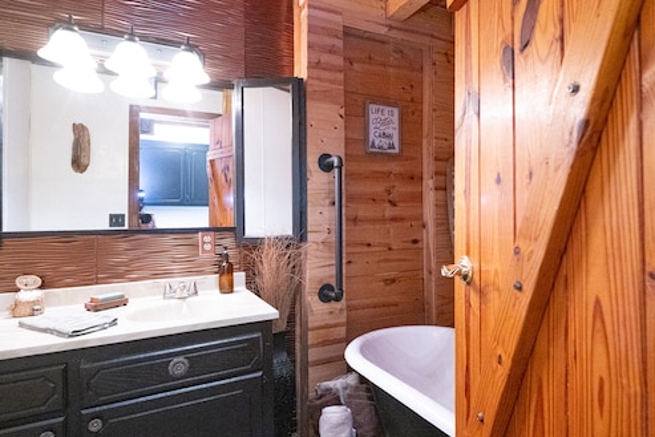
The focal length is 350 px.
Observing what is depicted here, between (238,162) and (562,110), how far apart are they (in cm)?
148

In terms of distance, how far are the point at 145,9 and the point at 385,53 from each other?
49.5 inches

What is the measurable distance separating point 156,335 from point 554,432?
3.57ft

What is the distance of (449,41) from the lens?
2.23 meters

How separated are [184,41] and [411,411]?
6.18 ft

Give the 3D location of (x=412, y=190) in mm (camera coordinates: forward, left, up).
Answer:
(2148, -531, 167)

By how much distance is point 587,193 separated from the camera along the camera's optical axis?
0.51m

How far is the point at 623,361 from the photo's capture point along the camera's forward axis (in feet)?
1.51

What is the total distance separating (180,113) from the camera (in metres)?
1.72

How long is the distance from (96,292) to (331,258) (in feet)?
3.50

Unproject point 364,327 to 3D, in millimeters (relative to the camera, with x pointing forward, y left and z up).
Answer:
(1982, -220, -640)

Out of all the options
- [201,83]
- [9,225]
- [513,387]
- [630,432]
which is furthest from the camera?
[201,83]

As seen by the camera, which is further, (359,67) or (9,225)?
(359,67)

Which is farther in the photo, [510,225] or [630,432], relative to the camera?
[510,225]

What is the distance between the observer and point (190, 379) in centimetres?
116

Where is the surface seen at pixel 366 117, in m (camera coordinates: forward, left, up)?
(2.04, -0.23, 0.58)

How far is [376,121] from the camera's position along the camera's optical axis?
205 cm

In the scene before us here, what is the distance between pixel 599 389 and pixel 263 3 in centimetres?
211

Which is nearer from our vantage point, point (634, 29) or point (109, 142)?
point (634, 29)

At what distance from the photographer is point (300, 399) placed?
5.90ft

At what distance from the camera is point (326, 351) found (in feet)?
5.92

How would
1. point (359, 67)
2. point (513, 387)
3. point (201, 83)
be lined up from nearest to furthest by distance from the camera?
point (513, 387)
point (201, 83)
point (359, 67)

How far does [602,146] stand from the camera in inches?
19.3
